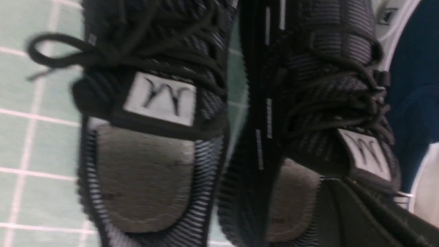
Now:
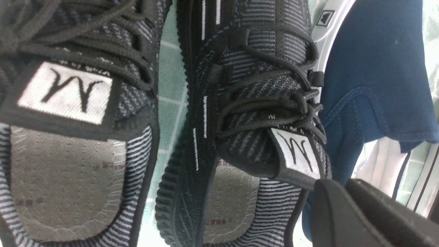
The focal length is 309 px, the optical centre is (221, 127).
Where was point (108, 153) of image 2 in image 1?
[177, 152]
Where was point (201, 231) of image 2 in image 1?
[265, 228]
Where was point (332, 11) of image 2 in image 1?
[395, 9]
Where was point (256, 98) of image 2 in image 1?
[322, 100]
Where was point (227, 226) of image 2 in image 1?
[286, 225]
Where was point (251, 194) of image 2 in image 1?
[310, 195]
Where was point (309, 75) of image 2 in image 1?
[375, 75]
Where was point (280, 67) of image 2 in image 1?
[346, 68]
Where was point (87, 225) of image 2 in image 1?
[159, 219]
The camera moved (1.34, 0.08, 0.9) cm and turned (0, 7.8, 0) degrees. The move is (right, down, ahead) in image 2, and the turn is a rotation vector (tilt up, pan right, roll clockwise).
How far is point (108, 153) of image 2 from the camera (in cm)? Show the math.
Same point in image 1: (177, 152)
Lens distortion: small
Without the rotation = (177, 152) rotated by (0, -7.8, 0) degrees = (133, 153)
Shift in x = 133 - 108 = 25 px
Pixels from centre = 133 - 221 = -88 px
Depth = (focal length × move right - pixels from centre × move ahead) / shift = (309 × 1.34 - (-88) × 0.9) / 25 = (414.06 - (-79.2)) / 25 = 493.26 / 25 = 19.7 cm
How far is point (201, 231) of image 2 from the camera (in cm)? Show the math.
Same point in image 1: (265, 228)
Lens distortion: small
Without the rotation = (265, 228) rotated by (0, -7.8, 0) degrees = (223, 227)
Shift in x = 223 - 201 = 22 px
Pixels from centre = 223 - 221 = 2 px
Depth = (focal length × move right - pixels from centre × move ahead) / shift = (309 × 1.34 - 2 × 0.9) / 22 = (414.06 - 1.8) / 22 = 412.26 / 22 = 18.7 cm
